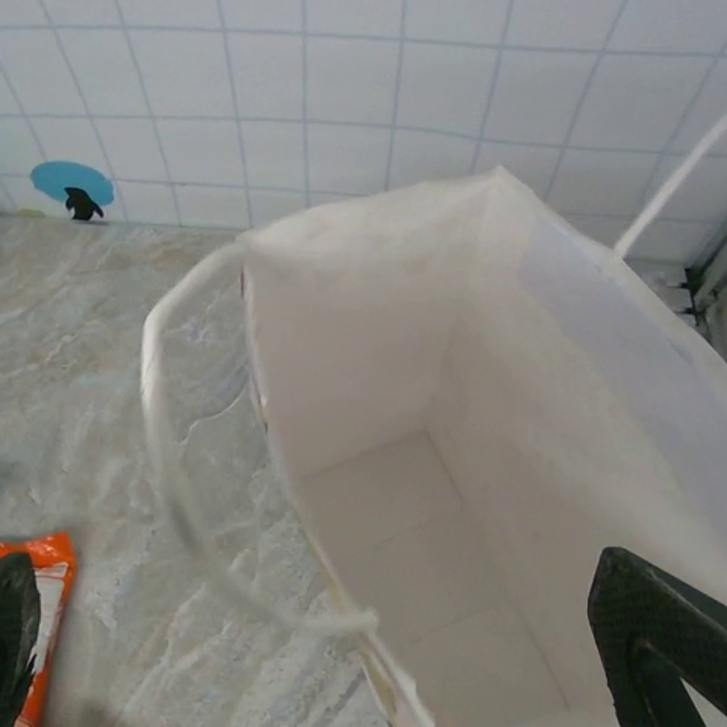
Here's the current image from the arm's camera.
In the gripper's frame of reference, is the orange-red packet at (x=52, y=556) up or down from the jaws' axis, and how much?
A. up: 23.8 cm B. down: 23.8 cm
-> B
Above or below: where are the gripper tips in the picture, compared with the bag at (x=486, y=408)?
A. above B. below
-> B
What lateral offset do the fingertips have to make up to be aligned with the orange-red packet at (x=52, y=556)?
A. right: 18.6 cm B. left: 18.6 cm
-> B
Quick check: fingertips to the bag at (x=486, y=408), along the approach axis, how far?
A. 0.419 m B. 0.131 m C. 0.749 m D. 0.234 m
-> D
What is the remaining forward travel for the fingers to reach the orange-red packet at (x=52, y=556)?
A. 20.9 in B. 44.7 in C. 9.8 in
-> C
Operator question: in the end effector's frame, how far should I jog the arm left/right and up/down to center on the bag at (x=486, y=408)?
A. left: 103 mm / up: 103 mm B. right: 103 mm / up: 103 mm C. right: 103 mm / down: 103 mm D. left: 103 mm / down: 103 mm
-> C
